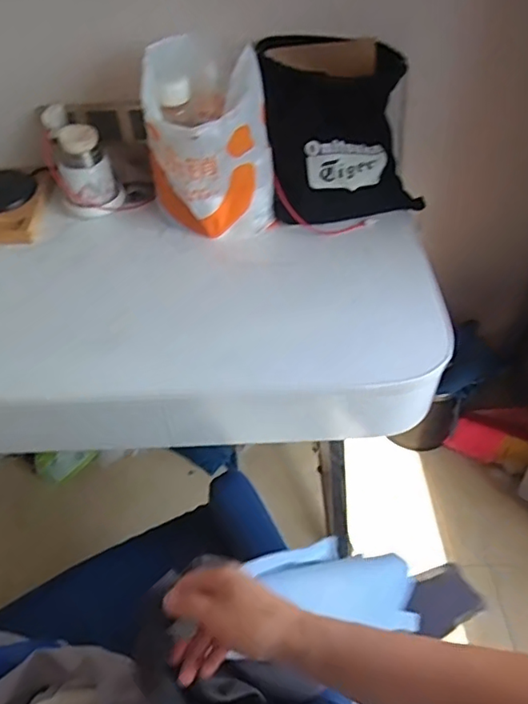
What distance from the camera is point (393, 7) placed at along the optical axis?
1350mm

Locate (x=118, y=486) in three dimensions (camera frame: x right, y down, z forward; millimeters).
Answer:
(-409, 378, 1563)

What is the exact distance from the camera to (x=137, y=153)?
3.824ft

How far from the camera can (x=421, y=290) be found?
96.8 cm

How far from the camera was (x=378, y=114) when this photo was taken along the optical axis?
103.5 cm

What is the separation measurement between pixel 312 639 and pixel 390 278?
2.300 feet

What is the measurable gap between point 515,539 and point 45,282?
4.187 feet

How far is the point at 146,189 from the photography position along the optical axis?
3.730ft

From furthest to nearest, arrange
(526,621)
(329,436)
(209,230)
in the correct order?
(526,621) → (209,230) → (329,436)

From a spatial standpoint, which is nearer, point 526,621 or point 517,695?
point 517,695

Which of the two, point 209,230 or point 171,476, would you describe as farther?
point 171,476

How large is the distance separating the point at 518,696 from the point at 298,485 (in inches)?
46.01

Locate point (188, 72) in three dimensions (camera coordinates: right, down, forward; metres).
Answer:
(-0.131, -0.483, 0.958)

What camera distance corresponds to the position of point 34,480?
5.055 feet

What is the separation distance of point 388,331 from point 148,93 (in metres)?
0.555

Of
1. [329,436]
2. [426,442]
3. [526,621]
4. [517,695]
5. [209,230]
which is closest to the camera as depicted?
[517,695]

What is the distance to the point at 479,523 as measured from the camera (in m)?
1.455

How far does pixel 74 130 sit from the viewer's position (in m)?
1.038

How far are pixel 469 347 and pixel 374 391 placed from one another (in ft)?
2.270

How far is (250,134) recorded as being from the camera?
3.051 ft

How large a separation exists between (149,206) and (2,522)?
975 millimetres

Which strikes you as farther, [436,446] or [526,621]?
[436,446]

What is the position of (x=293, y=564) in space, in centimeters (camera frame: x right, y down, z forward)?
(3.7, 26.7, 69.6)
